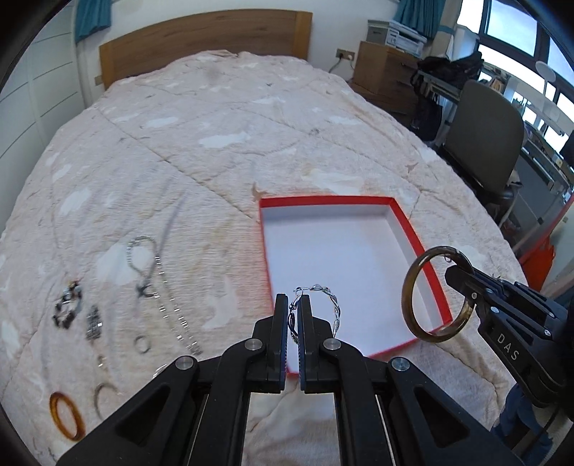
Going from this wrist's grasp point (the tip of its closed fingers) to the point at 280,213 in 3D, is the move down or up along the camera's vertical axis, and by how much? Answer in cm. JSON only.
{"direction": "up", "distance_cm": 7.5}

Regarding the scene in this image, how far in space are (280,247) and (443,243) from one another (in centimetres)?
26.6

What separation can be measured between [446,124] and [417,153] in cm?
139.0

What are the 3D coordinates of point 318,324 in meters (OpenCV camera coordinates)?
(0.011, 0.034, 0.090)

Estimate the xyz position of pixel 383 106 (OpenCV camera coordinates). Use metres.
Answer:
(0.697, -1.047, 1.340)

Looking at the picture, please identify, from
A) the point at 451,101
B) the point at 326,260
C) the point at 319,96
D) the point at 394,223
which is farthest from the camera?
the point at 451,101

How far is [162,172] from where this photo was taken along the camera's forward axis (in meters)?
0.347

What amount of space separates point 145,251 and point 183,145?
0.930 ft

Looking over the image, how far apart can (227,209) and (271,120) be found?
0.355 meters

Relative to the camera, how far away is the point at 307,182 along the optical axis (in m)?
0.355

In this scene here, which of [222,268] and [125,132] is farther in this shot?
[125,132]

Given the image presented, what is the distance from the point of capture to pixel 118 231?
0.850 ft

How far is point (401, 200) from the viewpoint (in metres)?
0.357

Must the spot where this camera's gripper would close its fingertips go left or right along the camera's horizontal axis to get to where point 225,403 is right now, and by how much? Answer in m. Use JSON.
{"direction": "left", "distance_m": 0.017}

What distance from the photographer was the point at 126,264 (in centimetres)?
23.1

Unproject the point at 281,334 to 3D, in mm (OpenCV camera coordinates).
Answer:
(-4, 36, 82)

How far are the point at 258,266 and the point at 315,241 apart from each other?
0.082 m

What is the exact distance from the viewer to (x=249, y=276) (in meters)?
0.246

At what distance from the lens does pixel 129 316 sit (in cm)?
19.5

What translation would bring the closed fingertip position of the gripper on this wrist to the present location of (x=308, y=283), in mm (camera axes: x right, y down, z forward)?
(20, 11, 123)

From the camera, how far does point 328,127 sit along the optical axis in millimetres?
523

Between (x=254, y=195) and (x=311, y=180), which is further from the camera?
(x=311, y=180)

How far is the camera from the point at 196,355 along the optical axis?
0.188 m

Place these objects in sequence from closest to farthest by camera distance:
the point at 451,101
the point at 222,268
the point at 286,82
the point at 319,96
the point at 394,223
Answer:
the point at 222,268 < the point at 394,223 < the point at 319,96 < the point at 286,82 < the point at 451,101

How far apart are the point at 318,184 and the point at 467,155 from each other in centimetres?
92.7

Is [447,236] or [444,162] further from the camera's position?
[444,162]

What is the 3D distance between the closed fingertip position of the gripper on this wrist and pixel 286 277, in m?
0.124
